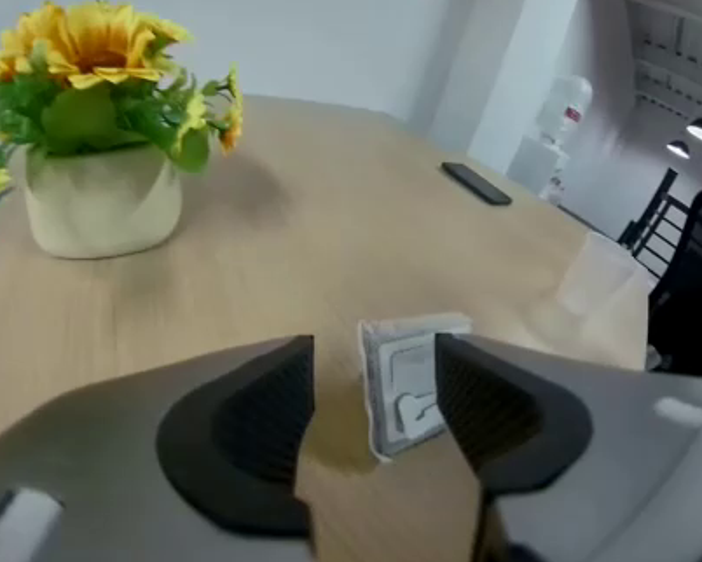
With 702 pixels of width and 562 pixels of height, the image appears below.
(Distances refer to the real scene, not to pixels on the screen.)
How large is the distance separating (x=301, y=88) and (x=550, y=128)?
1.441 m

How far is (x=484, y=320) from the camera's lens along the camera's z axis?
0.215m

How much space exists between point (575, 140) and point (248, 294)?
3.698 meters

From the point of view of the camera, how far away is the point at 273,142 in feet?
1.255

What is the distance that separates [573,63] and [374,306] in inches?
104.55

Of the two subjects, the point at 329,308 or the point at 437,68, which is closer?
the point at 329,308

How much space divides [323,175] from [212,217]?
0.549ft

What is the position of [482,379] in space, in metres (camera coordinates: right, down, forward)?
(0.040, 0.032, 0.077)

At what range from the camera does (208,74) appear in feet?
1.725

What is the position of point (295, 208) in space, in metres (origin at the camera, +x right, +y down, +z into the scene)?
(-0.058, -0.074, 0.265)

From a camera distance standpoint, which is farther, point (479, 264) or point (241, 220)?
point (479, 264)

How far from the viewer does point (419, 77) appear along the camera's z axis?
82.3 cm

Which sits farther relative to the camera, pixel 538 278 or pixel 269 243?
pixel 538 278

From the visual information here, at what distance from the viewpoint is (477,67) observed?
755mm

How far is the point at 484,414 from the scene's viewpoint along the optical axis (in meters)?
0.079

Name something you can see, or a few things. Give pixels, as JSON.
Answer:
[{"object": "clear plastic cup", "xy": [601, 276]}, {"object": "small white packet", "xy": [407, 398]}]

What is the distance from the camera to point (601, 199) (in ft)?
10.802

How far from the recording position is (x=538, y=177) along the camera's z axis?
1.252 metres
